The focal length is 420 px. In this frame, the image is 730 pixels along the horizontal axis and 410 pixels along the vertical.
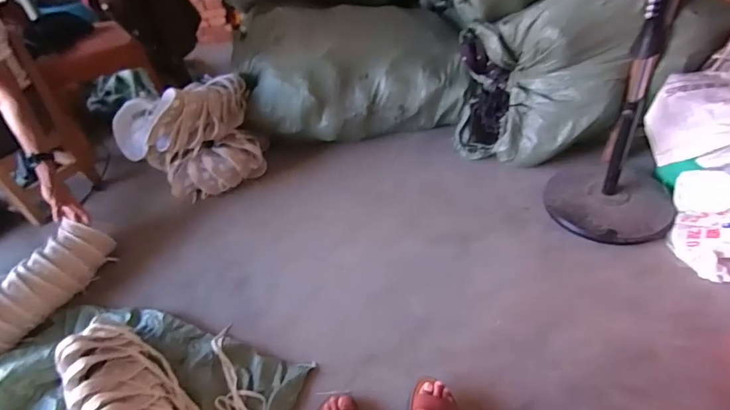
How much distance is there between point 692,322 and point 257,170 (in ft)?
4.613

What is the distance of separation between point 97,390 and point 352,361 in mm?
553

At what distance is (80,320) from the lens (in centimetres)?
116.8

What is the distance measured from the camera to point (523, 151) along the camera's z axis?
152.7cm

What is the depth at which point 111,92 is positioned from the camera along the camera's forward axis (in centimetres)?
200.2

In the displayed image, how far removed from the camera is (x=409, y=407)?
0.920 meters

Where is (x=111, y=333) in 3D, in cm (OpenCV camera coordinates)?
(-60.1, 30.4, 101.6)

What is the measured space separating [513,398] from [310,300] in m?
0.604

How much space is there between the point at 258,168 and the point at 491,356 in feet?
3.423

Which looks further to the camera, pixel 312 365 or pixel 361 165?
pixel 361 165

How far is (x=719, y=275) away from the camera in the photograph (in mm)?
1155

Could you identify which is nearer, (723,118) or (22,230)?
(723,118)

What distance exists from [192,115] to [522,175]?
118.8 centimetres

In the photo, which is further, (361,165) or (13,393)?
(361,165)

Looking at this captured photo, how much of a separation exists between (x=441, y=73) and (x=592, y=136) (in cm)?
60.6

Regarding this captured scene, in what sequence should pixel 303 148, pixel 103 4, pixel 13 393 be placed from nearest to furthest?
pixel 13 393, pixel 103 4, pixel 303 148

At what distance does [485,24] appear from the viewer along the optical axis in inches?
55.49

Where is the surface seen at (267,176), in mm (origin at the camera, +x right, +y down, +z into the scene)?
(-380, -111, 1673)

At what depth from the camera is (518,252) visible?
120.6cm

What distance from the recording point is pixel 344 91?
1600 millimetres

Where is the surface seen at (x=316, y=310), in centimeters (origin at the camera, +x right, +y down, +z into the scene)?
(-13.8, 30.7, 122.7)

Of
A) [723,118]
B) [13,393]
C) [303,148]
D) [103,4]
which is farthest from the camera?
[303,148]

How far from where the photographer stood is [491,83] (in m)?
1.591
